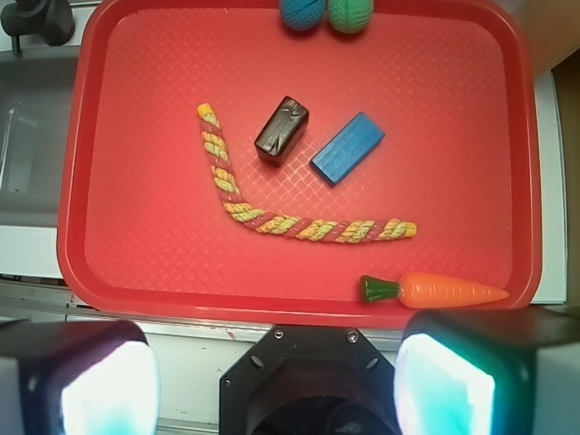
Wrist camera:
the depth at pixel (68,216)?
[A] 0.27 m
[B] 0.43 m
A

Looking at this photo, what's the depth of pixel (343,116)?
[A] 0.18 m
[B] 0.30 m
B

What depth does the camera see pixel (487,218) at?
[A] 0.43 m
[B] 0.30 m
[C] 0.21 m
[D] 0.61 m
B

Estimate the true distance between pixel (487,218) and pixel (472,112).
[A] 0.10 m
[B] 0.05 m
[C] 0.03 m
A

